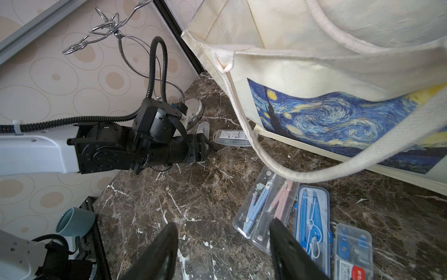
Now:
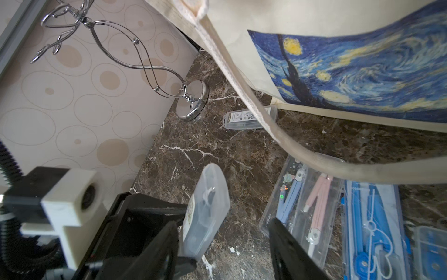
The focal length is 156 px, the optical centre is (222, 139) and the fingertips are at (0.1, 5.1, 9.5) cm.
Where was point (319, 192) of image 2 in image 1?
[280, 198]
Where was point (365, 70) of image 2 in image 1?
[307, 116]
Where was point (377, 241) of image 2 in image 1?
[313, 234]
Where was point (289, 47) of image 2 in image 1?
[269, 95]
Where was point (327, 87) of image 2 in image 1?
[290, 122]
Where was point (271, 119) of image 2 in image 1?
[256, 141]
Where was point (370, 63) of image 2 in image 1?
[310, 113]
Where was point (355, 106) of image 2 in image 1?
[306, 139]
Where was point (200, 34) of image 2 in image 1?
[223, 78]
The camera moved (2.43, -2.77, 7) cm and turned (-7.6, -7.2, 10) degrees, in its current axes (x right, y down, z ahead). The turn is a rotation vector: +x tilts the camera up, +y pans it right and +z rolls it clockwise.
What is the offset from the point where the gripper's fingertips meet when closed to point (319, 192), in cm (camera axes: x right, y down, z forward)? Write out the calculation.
Match in image 1: (280, 198)
Lens distortion: small
Without the rotation = (280, 198) rotated by (7.6, 7.2, -10) degrees = (309, 165)
Parallax in y = 165 - 192 = -27 px
Pixels from centre = 165 - 139 = 26 px
Depth = (focal length * move down - pixels from centre * move ahead) / parallax = (156 * (-2.77) - 26 * 7) / (-27) = (-432.12 - 182) / (-27) = -614.12 / (-27) = 22.7 cm
Right of the camera: about 14.1 cm
Down from the camera: about 7.2 cm
From the fingertips = (right, down, depth) - fingertips = (14.1, 7.2, 22.7) - (0.1, 5.1, 9.5) = (14.0, 2.1, 13.2) cm
If I closed now, would that point be between the fingertips? no
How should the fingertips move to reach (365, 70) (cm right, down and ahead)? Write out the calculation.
Match in image 1: (307, 116)
Lens distortion: small
Without the rotation = (307, 116) rotated by (7.6, 7.2, -10) degrees = (330, 73)
Parallax in x = 330 - 365 = -35 px
Pixels from centre = 330 - 222 = 108 px
Depth = (focal length * move right - pixels from centre * move ahead) / parallax = (156 * 2.43 - 108 * 7) / (-35) = (379.08 - 756) / (-35) = -376.92 / (-35) = 10.8 cm
Right of the camera: about 9.9 cm
Down from the camera: about -4.4 cm
From the fingertips = (right, down, depth) - fingertips = (9.9, -4.4, 10.8) - (0.1, 5.1, 9.5) = (9.8, -9.5, 1.3) cm
If I closed now, would that point be between the fingertips? no
